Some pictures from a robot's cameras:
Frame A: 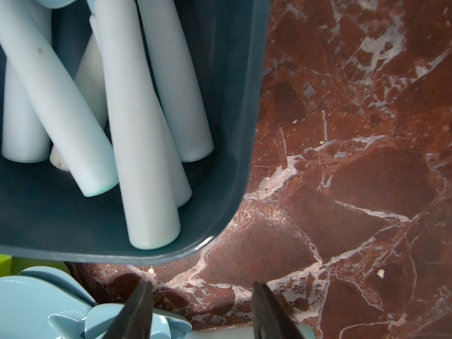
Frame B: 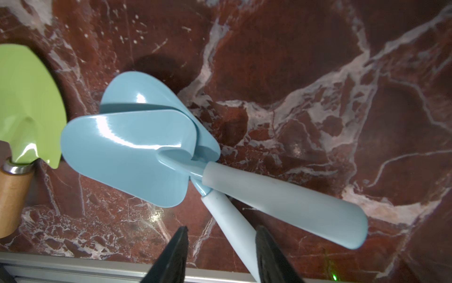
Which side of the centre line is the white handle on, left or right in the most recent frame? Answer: Right.
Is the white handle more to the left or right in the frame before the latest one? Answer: Left.
